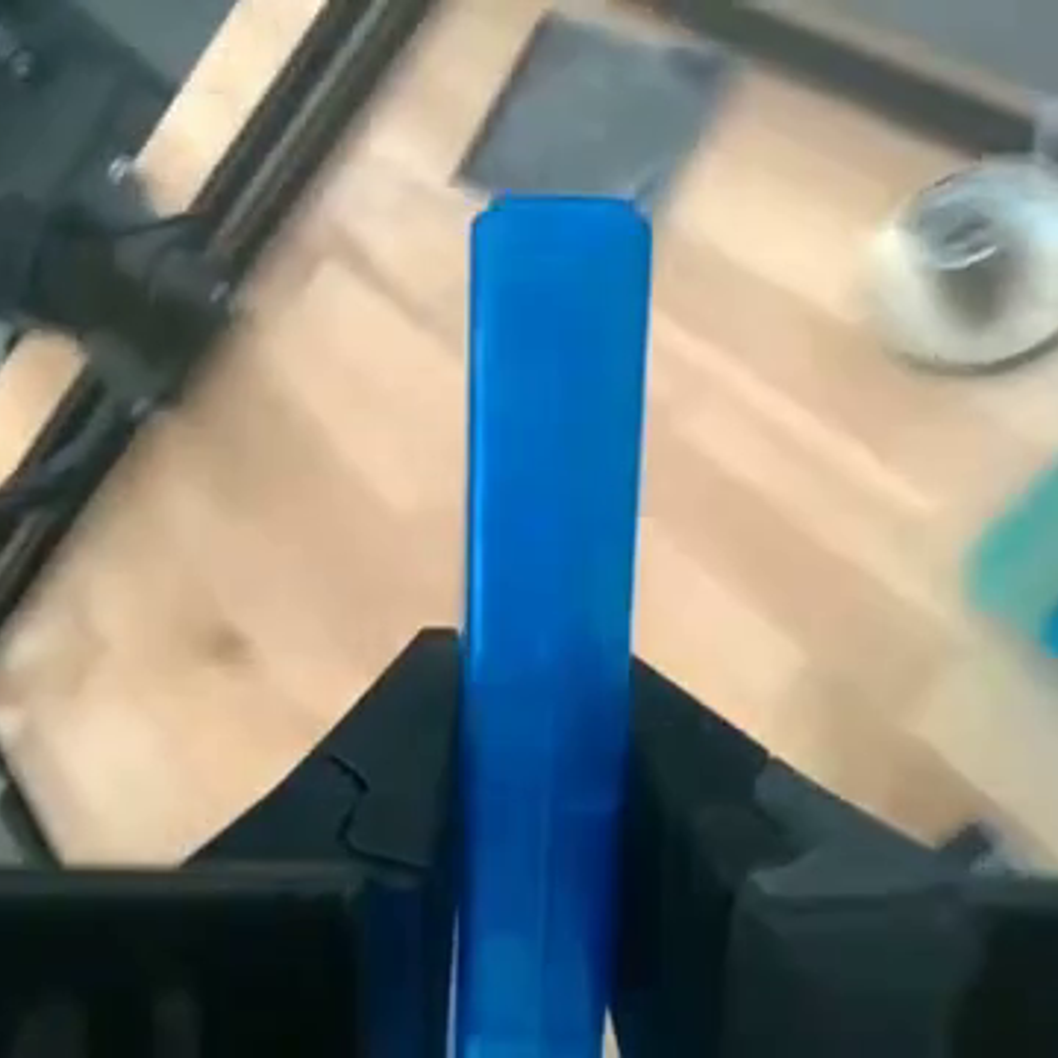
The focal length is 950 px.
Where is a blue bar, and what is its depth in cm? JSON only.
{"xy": [556, 248], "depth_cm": 7.5}
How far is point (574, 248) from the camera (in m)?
0.075
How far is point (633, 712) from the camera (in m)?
0.081
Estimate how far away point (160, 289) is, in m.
0.698
